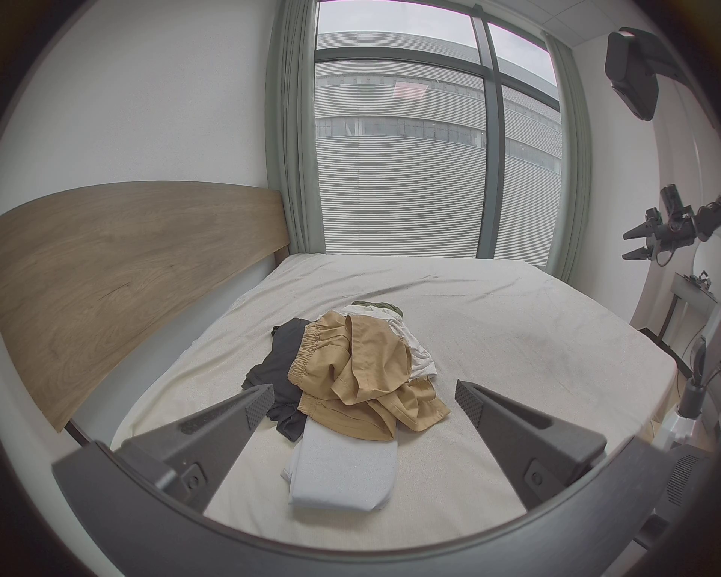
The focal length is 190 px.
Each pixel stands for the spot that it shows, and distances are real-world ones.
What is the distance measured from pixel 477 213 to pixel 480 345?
1382 mm

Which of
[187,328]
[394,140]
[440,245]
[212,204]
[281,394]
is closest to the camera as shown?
[281,394]

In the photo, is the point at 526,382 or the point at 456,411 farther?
the point at 526,382

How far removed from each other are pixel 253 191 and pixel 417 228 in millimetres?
1177

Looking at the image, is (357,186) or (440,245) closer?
(357,186)

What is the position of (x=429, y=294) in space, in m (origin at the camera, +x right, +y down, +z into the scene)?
(0.291, 0.024, 0.789)

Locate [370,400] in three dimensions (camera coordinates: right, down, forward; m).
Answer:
(0.017, 0.184, 0.294)

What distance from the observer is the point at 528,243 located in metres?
1.409

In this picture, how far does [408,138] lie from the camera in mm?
1217

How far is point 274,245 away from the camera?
3.714ft

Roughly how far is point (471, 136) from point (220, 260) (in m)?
1.891

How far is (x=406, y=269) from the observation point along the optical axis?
1.092 m

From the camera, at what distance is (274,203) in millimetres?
1137

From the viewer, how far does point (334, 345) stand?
334 millimetres

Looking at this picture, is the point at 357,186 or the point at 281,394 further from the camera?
the point at 357,186

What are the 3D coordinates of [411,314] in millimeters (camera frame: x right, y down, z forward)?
(180, 89, 660)

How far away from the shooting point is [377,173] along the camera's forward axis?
4.346ft

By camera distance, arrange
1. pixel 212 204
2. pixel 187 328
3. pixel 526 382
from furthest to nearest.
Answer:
1. pixel 212 204
2. pixel 187 328
3. pixel 526 382

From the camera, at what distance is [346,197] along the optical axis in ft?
4.549

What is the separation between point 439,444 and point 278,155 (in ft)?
5.255

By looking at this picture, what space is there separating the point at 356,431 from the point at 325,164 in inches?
61.41

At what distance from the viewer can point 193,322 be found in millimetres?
520

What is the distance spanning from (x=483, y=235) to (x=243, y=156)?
5.953 feet
